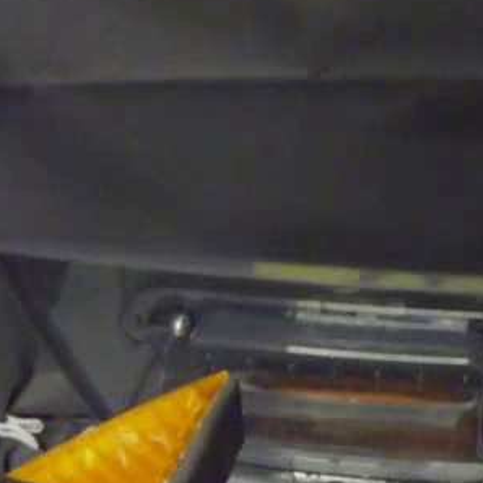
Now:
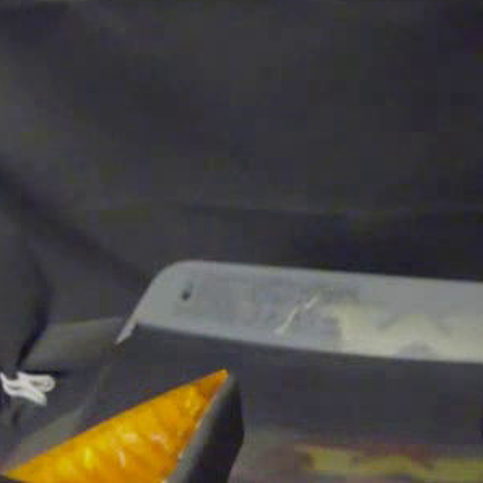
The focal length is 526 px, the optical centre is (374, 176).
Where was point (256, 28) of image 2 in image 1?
[221, 120]
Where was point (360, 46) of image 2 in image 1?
[327, 139]
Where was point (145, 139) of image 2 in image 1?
[118, 218]
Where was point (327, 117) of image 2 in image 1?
[297, 205]
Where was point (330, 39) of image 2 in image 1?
[297, 133]
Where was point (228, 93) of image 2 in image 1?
[197, 181]
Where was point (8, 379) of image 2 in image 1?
out of view
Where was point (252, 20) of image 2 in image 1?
[218, 112]
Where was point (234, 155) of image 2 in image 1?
[207, 237]
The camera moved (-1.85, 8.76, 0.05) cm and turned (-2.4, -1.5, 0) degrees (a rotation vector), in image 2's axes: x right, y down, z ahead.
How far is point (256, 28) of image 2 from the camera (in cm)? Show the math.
In image 1: (221, 120)
Lens distortion: too large to triangulate
Estimated depth ≈ 50.5 cm
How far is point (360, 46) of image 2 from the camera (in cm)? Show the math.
In image 1: (327, 139)
Lens distortion: too large to triangulate
Estimated depth ≈ 52.1 cm
